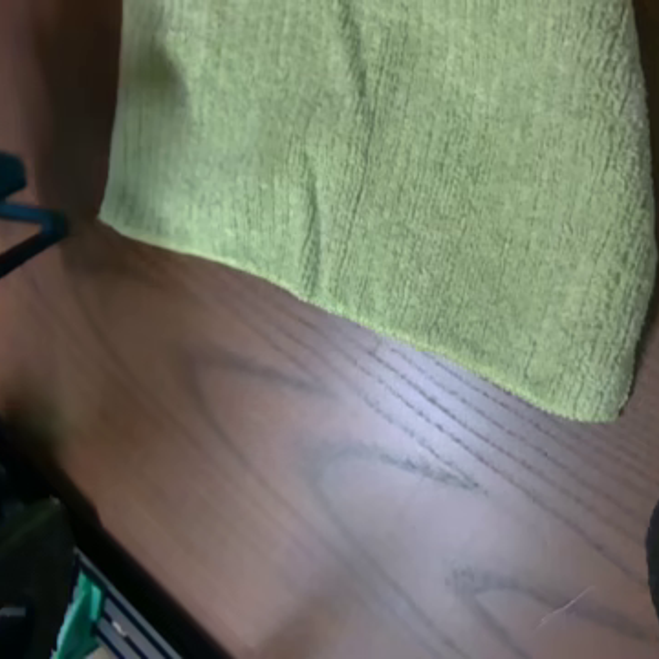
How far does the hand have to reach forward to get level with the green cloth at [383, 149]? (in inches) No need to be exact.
7 inches

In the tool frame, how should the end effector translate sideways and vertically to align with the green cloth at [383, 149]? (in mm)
Right 12 millimetres, then up 35 millimetres

